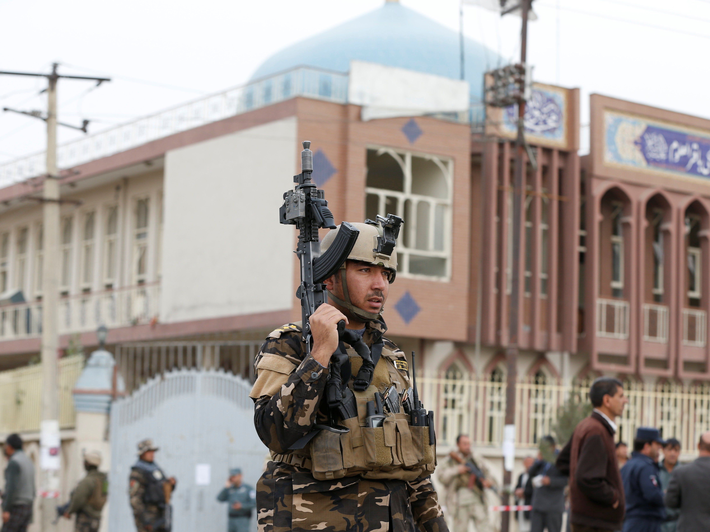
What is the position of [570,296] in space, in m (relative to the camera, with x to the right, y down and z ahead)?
(4.22, 0.61, 21.54)

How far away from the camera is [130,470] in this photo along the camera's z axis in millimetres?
15424

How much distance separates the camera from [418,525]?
4479mm

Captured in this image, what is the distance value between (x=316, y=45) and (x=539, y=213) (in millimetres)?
6948

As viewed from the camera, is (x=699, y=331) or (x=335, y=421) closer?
(x=335, y=421)

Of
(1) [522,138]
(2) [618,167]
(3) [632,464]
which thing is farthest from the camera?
(2) [618,167]

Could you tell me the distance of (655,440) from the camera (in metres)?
9.33

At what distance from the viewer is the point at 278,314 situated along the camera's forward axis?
1862 cm

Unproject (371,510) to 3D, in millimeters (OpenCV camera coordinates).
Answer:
(61, 903, 4062)

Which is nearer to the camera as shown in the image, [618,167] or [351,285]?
[351,285]

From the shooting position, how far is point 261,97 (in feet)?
66.8

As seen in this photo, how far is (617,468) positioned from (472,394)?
11769mm

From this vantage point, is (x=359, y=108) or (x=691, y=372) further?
(x=691, y=372)

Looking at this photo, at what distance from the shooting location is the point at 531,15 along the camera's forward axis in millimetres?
18422

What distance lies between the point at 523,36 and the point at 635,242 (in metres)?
6.10

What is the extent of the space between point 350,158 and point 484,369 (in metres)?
5.13

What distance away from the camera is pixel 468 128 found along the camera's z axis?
20.3m

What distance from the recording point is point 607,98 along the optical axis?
21.8m

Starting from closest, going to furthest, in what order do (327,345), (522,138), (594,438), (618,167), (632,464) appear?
(327,345)
(594,438)
(632,464)
(522,138)
(618,167)

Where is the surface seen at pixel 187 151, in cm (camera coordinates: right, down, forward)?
(-320, -219, 2110)

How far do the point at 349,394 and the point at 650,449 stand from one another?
591 cm

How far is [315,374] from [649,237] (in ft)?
69.6

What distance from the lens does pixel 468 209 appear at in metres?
20.2
